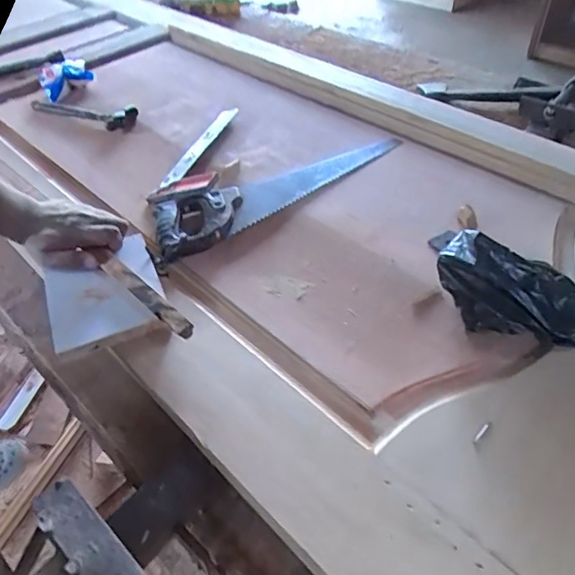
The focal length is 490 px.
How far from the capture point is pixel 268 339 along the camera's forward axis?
0.602 meters

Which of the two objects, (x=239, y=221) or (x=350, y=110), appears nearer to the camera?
(x=239, y=221)

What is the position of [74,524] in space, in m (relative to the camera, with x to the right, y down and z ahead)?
(-0.186, 0.208, 0.433)

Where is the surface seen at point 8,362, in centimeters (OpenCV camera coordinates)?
(-97.3, 26.2, 172.1)

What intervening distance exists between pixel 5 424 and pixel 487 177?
1.561 metres

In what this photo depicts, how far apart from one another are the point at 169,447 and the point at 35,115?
2.841 ft

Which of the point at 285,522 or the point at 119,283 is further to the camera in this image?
the point at 119,283

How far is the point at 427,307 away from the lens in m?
0.626

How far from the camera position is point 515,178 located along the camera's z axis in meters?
0.819

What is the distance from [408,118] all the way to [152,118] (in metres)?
0.523

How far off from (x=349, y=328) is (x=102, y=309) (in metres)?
0.304

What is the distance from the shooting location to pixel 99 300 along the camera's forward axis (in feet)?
2.027

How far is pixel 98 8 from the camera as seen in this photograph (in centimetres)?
168.4

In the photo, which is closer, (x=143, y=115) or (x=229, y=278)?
(x=229, y=278)

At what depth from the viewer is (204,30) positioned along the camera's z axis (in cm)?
140.4

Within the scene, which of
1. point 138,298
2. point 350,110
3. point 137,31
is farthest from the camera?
point 137,31

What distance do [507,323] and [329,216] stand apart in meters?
0.321

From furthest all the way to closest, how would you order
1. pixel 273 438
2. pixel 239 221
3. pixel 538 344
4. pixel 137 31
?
pixel 137 31, pixel 239 221, pixel 538 344, pixel 273 438

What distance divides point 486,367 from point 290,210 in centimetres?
37.9

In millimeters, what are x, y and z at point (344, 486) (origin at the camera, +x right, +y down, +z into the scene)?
(53, 184, 455)

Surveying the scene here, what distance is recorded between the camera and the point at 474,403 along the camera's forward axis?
51.3cm

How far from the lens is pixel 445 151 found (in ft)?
2.907
